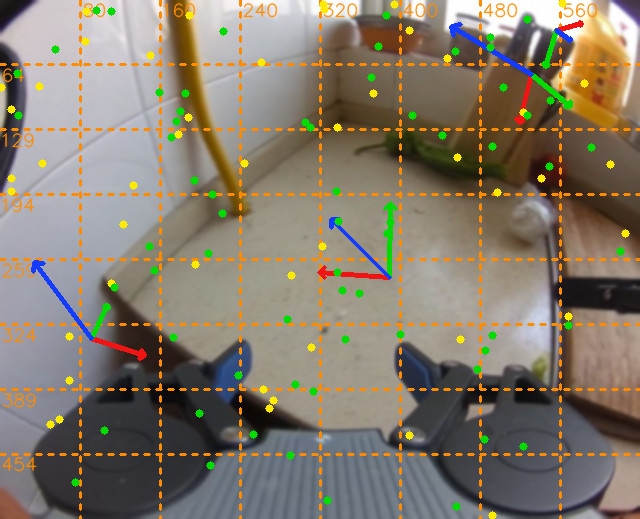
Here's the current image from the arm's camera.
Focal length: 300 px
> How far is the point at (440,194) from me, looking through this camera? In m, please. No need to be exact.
Estimated at 0.41 metres.
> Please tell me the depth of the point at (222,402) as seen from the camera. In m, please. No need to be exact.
0.07 metres, roughly.
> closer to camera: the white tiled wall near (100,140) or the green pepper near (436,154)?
The white tiled wall is closest.
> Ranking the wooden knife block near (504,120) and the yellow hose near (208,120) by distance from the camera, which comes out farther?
the wooden knife block
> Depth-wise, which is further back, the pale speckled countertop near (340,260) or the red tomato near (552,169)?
Farther: the red tomato
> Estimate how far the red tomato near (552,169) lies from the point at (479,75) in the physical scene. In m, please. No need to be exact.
Close to 0.22 metres.
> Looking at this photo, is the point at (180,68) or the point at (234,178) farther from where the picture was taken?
The more distant is the point at (234,178).
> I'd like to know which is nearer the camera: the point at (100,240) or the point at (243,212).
The nearer one is the point at (100,240).
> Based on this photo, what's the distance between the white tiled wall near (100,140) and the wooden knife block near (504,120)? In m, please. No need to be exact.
Around 0.54 metres, point to point.
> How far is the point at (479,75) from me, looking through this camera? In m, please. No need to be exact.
It's about 0.40 metres away.
